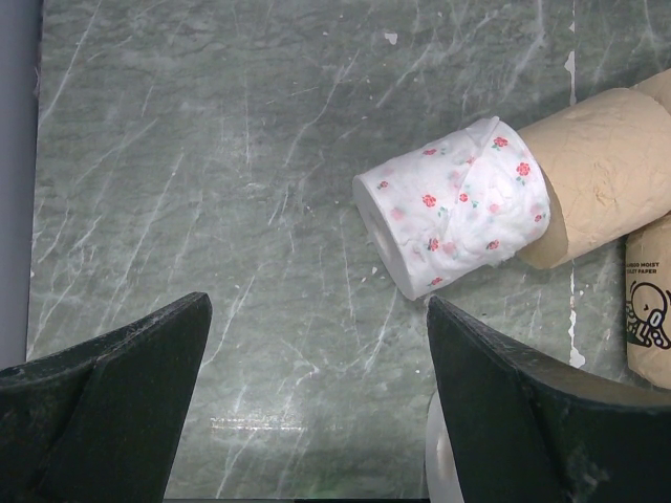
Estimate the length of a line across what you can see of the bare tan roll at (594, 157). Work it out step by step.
Physical span ≈ 12.0 cm
Endpoints: (594, 97), (595, 248)
Apparent span = √((595 - 594)² + (248 - 97)²) = 151 px
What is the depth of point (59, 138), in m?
0.370
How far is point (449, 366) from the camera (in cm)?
12.3
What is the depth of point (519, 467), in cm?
7.8
